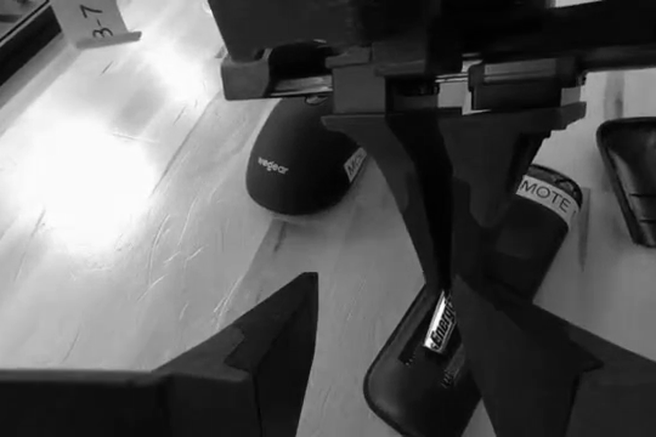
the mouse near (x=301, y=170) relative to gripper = 1 inch left / 0 inches up / 4 inches forward
